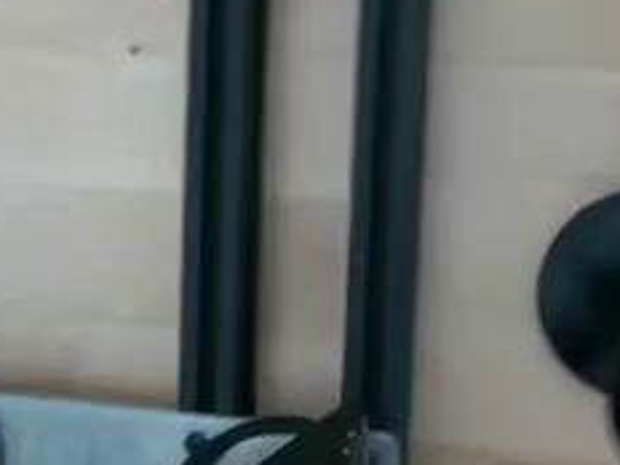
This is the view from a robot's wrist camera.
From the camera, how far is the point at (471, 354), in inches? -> 11.3 in
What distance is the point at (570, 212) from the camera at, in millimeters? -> 275 mm
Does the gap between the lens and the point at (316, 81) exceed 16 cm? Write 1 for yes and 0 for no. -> 1
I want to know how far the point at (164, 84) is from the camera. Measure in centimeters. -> 30.6 cm
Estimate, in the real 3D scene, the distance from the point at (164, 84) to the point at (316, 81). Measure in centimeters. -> 5.2 cm
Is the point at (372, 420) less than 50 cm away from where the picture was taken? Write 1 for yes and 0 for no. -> 1
